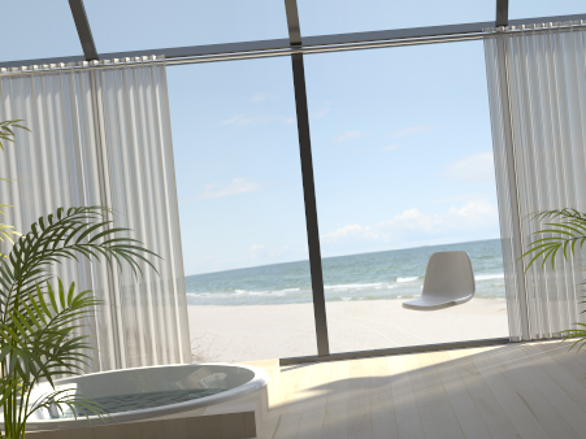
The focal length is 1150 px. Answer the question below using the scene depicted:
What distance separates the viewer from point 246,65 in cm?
1781

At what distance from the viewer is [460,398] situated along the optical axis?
5.92m

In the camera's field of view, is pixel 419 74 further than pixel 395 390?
Yes

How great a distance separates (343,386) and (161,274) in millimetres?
1592

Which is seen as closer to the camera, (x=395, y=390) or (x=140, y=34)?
(x=395, y=390)

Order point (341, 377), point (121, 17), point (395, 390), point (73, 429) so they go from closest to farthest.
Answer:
point (73, 429) < point (395, 390) < point (341, 377) < point (121, 17)

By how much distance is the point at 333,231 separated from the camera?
17.9m

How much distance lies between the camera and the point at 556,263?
749cm

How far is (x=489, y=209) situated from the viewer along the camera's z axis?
17645 mm

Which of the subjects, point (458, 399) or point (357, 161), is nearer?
point (458, 399)

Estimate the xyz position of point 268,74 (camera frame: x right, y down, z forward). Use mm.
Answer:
(-372, -2239, 17840)

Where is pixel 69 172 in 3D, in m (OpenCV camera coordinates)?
(-1.43, -0.31, 7.60)

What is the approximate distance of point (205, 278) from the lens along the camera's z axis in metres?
17.8

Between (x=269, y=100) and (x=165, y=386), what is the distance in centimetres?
1117

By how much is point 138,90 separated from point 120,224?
876mm

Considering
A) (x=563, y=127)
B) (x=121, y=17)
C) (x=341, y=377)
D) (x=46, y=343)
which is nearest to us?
(x=46, y=343)

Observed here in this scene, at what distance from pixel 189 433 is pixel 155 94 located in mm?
2751

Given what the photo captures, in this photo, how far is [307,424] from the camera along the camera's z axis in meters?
5.68

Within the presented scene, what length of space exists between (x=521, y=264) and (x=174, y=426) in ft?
9.49

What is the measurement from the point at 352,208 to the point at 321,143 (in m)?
1.12

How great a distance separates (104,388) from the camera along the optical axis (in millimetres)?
7068

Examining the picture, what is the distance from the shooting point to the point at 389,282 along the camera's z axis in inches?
705

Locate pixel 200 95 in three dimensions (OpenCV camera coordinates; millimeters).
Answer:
(-1393, -1896, 17736)
